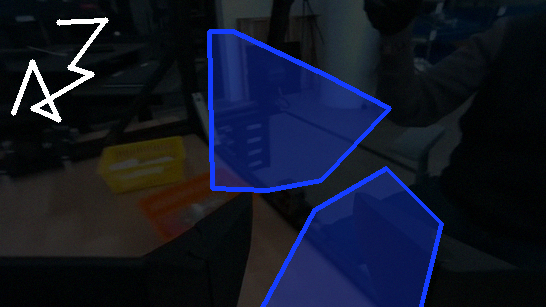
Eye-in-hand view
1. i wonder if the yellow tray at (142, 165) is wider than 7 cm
Yes.
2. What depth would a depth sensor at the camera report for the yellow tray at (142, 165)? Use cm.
52.4 cm.
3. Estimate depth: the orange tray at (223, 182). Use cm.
50.2 cm.
